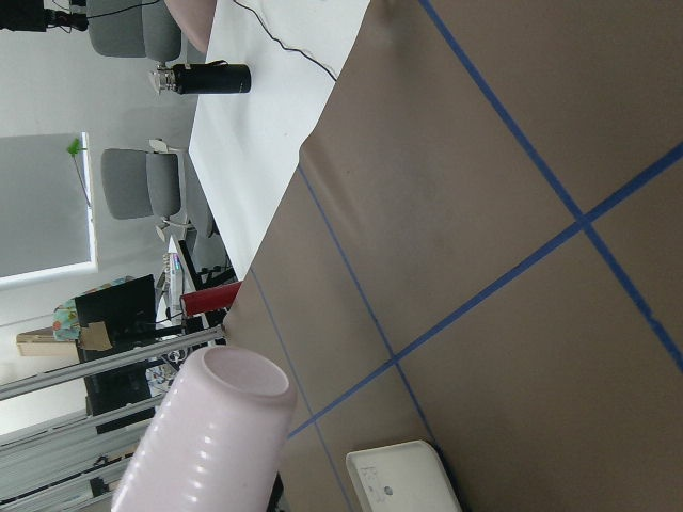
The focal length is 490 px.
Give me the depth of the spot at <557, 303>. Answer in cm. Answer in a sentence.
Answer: The spot at <557, 303> is at a depth of 51.4 cm.
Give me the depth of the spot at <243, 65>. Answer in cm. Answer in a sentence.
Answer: The spot at <243, 65> is at a depth of 126.9 cm.
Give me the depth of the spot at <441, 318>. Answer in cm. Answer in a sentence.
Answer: The spot at <441, 318> is at a depth of 67.3 cm.
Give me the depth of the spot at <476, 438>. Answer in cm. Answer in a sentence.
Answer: The spot at <476, 438> is at a depth of 66.3 cm.
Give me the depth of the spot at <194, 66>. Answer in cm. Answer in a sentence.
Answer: The spot at <194, 66> is at a depth of 119.6 cm.
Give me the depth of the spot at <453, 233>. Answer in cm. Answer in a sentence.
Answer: The spot at <453, 233> is at a depth of 62.3 cm.
